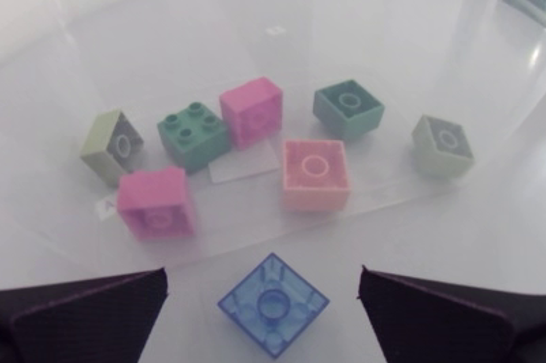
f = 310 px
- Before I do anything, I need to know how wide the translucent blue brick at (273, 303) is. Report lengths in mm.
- 30mm.
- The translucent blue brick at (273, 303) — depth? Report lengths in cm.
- 11.3cm.
